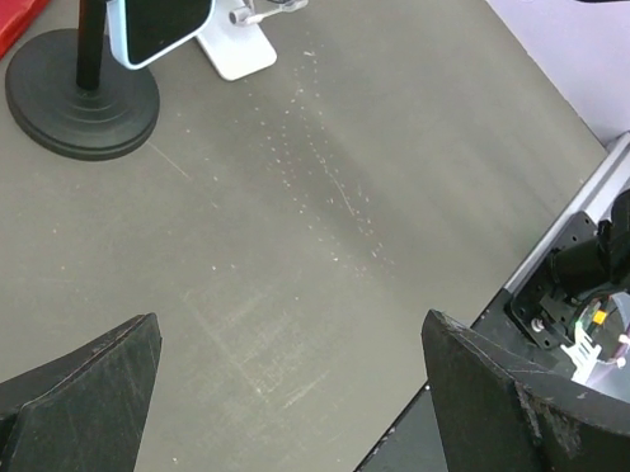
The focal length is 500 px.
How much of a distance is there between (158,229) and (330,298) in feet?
0.505

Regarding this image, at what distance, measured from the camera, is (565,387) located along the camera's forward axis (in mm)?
90

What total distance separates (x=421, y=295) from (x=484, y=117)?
260 millimetres

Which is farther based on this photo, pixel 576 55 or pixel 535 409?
pixel 576 55

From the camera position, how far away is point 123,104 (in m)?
0.384

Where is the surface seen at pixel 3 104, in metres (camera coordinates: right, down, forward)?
(-0.231, -0.098, 0.357)

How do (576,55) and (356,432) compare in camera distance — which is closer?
(356,432)

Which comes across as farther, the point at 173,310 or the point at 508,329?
the point at 508,329

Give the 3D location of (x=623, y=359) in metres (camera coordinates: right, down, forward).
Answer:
(0.334, 0.135, 0.548)

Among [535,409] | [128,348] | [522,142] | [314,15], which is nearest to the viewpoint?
[535,409]

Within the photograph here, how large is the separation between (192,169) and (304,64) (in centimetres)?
17.8

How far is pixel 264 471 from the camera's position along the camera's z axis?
0.347 meters

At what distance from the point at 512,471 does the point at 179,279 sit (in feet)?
1.029

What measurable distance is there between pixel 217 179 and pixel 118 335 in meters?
0.308

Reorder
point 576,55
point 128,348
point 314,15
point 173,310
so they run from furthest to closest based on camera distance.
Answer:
point 576,55 > point 314,15 > point 173,310 > point 128,348

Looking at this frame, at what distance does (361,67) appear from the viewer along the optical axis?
54.3 centimetres

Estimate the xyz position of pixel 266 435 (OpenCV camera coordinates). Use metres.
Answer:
(-0.036, 0.147, 0.357)

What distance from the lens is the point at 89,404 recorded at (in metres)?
0.095

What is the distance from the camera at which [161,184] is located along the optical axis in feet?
1.283

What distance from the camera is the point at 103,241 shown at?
35.4 cm

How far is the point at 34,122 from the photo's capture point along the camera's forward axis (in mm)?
348

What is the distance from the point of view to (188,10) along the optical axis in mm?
295

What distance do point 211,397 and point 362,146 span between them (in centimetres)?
28.4
